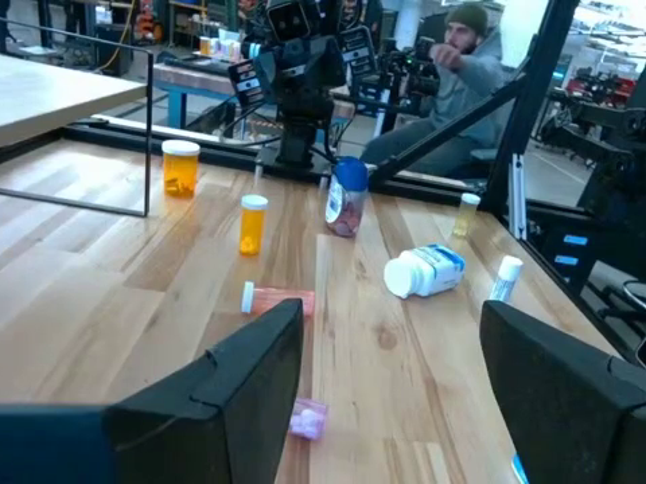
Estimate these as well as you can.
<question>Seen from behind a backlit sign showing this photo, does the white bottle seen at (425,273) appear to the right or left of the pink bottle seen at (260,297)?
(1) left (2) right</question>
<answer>1</answer>
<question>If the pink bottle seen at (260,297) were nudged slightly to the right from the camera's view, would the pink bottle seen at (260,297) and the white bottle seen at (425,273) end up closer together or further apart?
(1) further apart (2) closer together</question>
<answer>2</answer>
